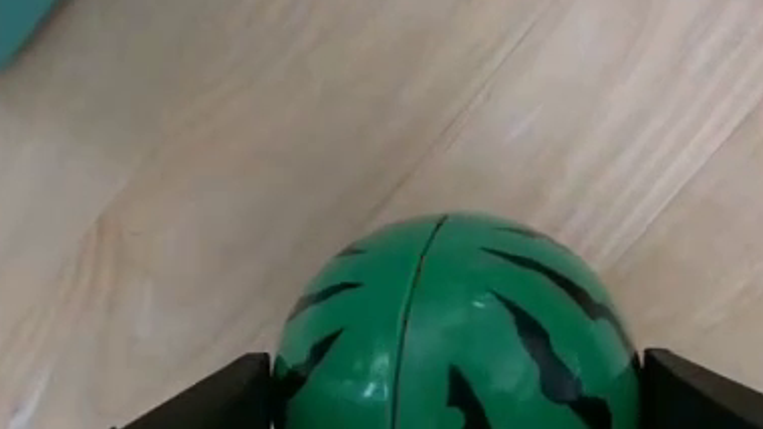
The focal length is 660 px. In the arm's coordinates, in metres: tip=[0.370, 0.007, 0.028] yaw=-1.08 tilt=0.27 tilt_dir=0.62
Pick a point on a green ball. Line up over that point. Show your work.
Green ball: pixel (458, 375)
Spot straight below the gripper: (453, 379)
Error right in the picture ≈ -0.001 m
Error up in the picture ≈ 0.006 m
Picture right, in the arm's axes = (cos(yaw), sin(yaw)) = (cos(-1.08), sin(-1.08)) = (0.471, -0.882)
Picture up, in the arm's axes = (-sin(yaw), cos(yaw)) = (0.882, 0.471)
Move = error right × picture right + error up × picture up = -0.001 × (0.471, -0.882) + 0.006 × (0.882, 0.471) = (0.005, 0.004) m
New position = tip + move = (0.370, 0.007) + (0.005, 0.004) = (0.375, 0.011) m
Distance to move = √(0.005² + 0.004²) = 0.006 m
Lined up to begin with (within 0.02 m)? 0.006 < 0.02, so yes
